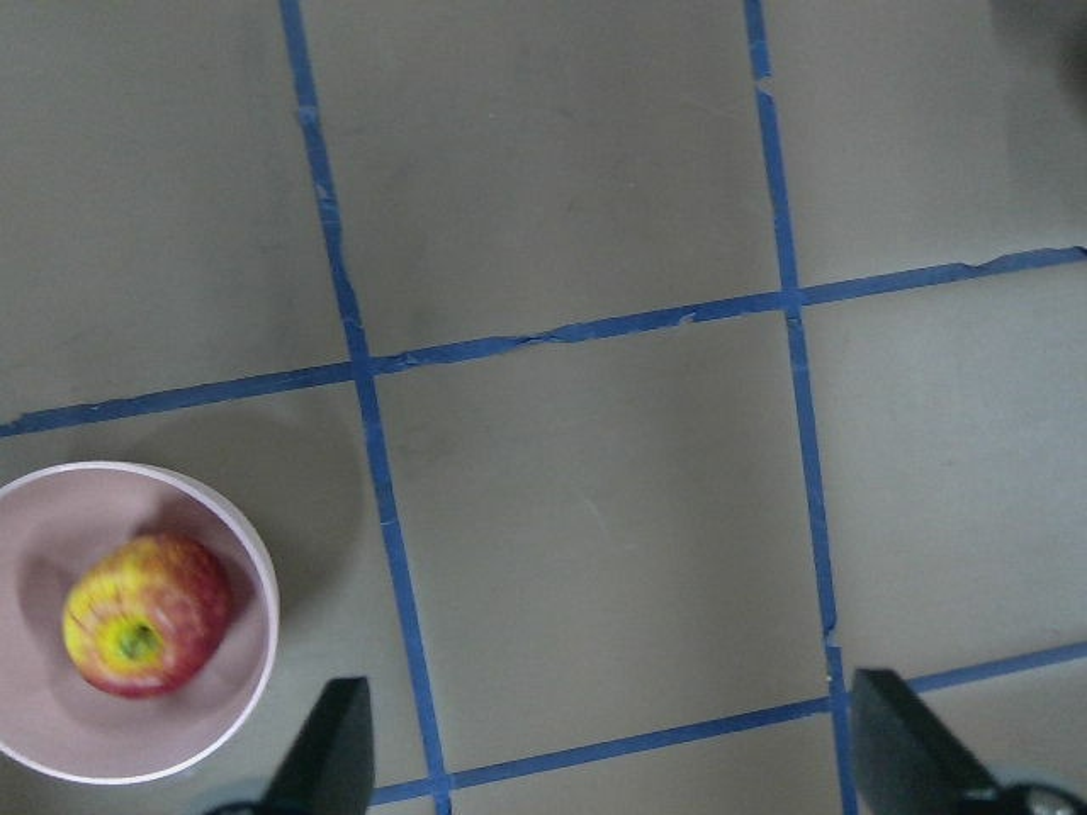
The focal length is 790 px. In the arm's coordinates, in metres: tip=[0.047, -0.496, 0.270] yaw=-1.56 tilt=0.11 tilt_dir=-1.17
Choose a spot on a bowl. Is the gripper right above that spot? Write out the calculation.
Bowl: at (65, 513)
Where the gripper would land: (522, 489)
Error right in the image ≈ -0.231 m
Error up in the image ≈ -0.003 m
Image right, in the arm's axes = (cos(yaw), sin(yaw)) = (cos(-1.56), sin(-1.56)) = (0.011, -1.000)
Image up, in the arm's axes = (-sin(yaw), cos(yaw)) = (1.000, 0.011)
Move = error right * image right + error up * image up = -0.231 * (0.011, -1.000) + (-0.003) * (1.000, 0.011) = (-0.006, 0.231) m
Goal = tip + move = (0.047, -0.496) + (-0.006, 0.231) = (0.041, -0.265) m
Length of the move = sqrt((-0.006)^2 + 0.231^2) = 0.231 m
Lined up (within 0.02 m)? 0.231 >= 0.02, so no
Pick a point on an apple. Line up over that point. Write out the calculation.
Apple: at (148, 610)
Where the gripper would land: (522, 489)
Error right in the image ≈ -0.174 m
Error up in the image ≈ -0.040 m
Image right, in the arm's axes = (cos(yaw), sin(yaw)) = (cos(-1.56), sin(-1.56)) = (0.011, -1.000)
Image up, in the arm's axes = (-sin(yaw), cos(yaw)) = (1.000, 0.011)
Move = error right * image right + error up * image up = -0.174 * (0.011, -1.000) + (-0.040) * (1.000, 0.011) = (-0.042, 0.174) m
Goal = tip + move = (0.047, -0.496) + (-0.042, 0.174) = (0.005, -0.322) m
Length of the move = sqrt((-0.042)^2 + 0.174^2) = 0.179 m
Lined up already (within 0.02 m)? 0.179 >= 0.02, so no
